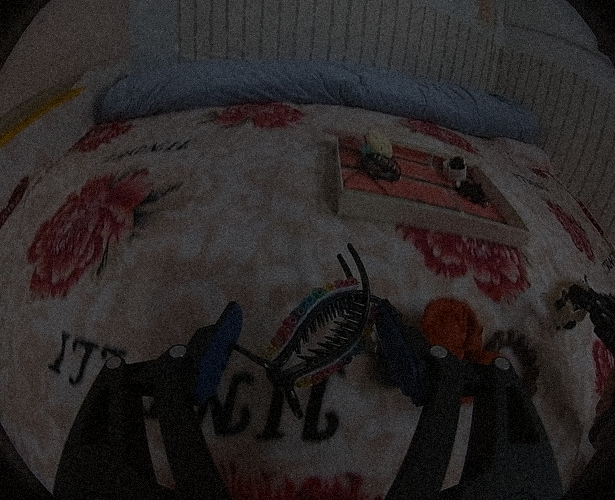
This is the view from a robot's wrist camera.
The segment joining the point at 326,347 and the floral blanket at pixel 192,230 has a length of 194 mm.
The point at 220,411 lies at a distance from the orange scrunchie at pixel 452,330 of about 165 mm.
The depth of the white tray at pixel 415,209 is 253 mm.
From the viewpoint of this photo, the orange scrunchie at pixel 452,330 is 132 mm away.
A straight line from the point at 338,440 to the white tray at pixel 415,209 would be 241 mm long.
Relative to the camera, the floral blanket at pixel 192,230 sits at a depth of 235 mm.
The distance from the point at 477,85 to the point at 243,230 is 1639 mm.
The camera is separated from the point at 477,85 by 928 mm.
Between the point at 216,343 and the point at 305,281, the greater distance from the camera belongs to the point at 305,281.
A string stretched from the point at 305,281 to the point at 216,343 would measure 129 mm.
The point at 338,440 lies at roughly 116 mm from the camera.
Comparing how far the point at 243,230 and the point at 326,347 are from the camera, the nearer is the point at 326,347.
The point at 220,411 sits 122 mm from the camera.
